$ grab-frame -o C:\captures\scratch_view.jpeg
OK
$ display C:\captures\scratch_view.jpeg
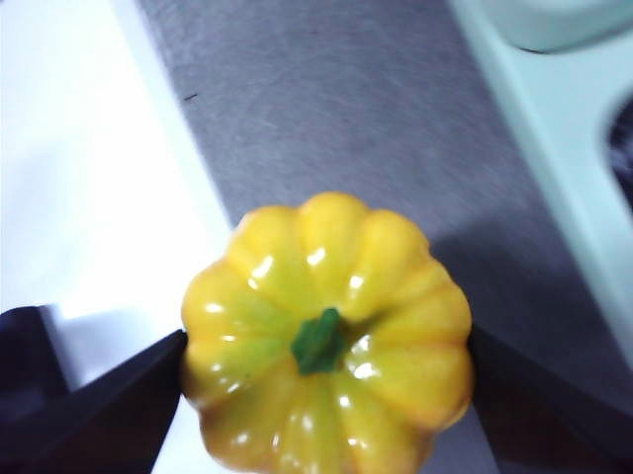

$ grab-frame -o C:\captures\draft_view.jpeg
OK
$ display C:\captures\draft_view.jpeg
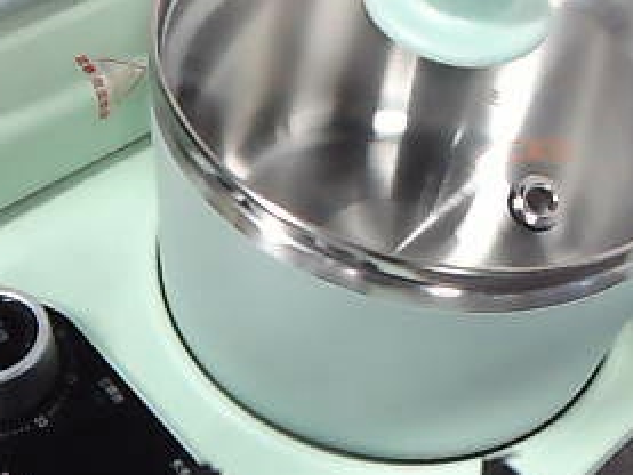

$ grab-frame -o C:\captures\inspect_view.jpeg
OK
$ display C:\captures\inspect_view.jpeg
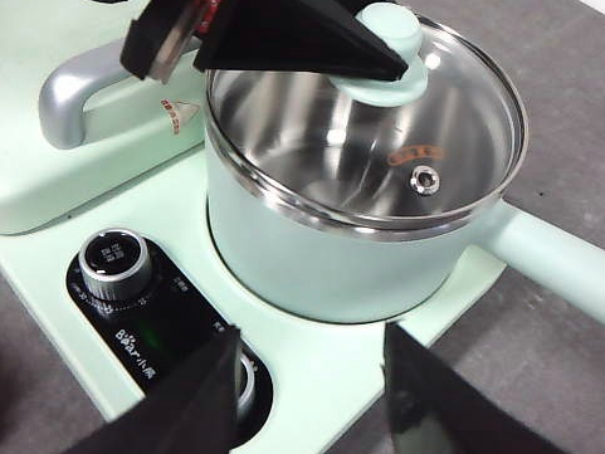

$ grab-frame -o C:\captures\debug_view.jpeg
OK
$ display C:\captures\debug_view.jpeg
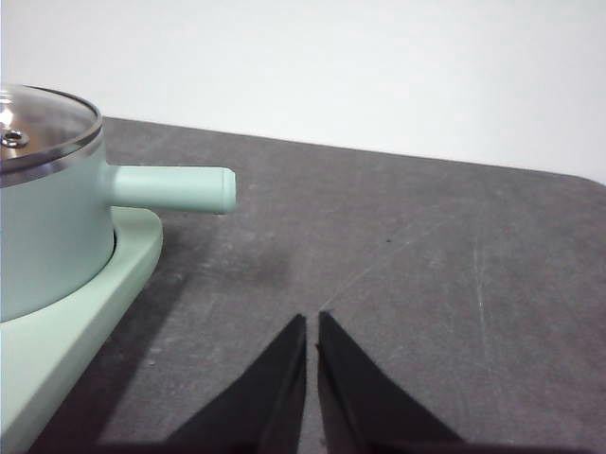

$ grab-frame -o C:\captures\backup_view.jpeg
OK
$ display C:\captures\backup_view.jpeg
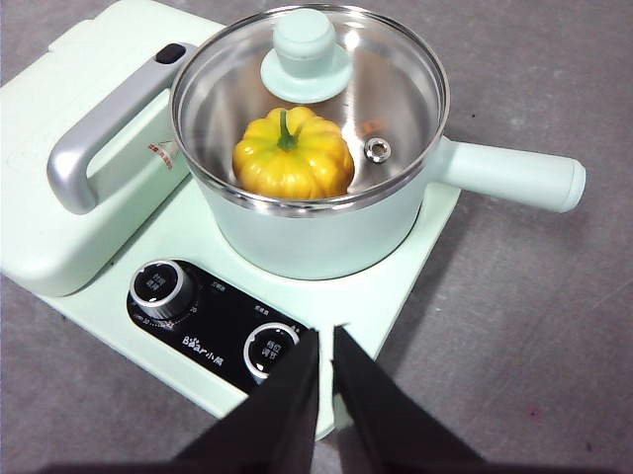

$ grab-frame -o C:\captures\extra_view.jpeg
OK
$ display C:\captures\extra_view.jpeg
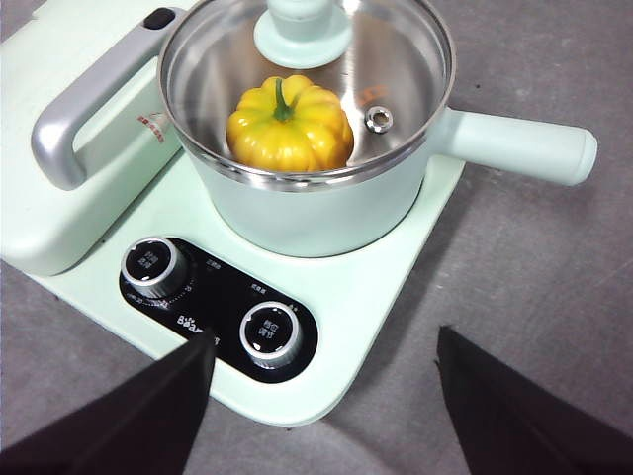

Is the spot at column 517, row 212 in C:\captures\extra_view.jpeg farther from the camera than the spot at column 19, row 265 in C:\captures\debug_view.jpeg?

yes

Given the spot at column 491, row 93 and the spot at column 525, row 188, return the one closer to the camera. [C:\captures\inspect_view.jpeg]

the spot at column 491, row 93

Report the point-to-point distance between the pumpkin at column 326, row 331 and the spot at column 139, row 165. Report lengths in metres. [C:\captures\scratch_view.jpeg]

0.200 m

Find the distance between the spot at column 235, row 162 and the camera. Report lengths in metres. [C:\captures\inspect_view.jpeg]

0.240 m

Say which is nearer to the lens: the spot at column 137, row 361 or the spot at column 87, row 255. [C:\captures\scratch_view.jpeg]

the spot at column 137, row 361

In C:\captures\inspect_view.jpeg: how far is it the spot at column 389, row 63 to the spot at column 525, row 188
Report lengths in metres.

0.263 m

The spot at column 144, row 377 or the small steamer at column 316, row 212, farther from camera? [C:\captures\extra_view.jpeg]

the small steamer at column 316, row 212

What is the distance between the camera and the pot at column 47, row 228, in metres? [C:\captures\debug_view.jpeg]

0.233 m

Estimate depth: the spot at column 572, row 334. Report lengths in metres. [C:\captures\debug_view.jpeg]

0.366 m

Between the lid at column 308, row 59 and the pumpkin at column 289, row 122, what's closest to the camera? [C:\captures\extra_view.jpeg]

the lid

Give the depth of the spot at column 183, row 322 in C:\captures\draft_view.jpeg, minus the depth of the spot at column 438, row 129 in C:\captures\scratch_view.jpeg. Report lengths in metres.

0.077 m

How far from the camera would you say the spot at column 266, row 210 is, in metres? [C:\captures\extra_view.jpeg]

0.235 m

